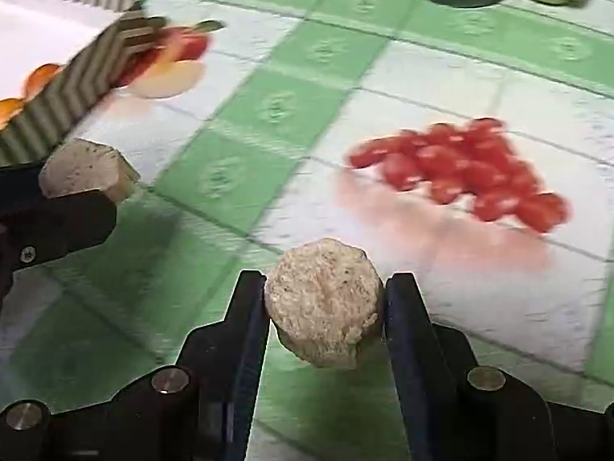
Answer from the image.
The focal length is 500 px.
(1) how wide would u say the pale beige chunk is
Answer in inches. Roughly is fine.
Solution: 1
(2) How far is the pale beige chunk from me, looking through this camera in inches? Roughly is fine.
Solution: 4
